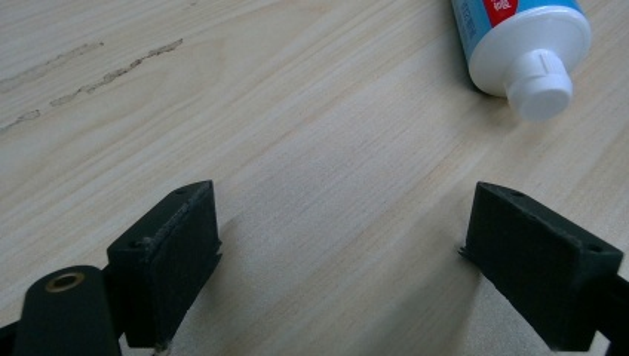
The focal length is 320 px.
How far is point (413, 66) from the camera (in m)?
0.142
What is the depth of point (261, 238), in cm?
10.4
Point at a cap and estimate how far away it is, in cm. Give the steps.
Position in the image: (537, 83)
Edge pixels: (523, 55), (551, 115)
Span in the image = √((551 - 523)² + (115 - 55)²) = 66 px
Real span ≈ 2.2 cm
Depth = focal length · real span / span in the image = 320 · 2.2 / 66 = 10.7 cm
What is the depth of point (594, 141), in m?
0.124
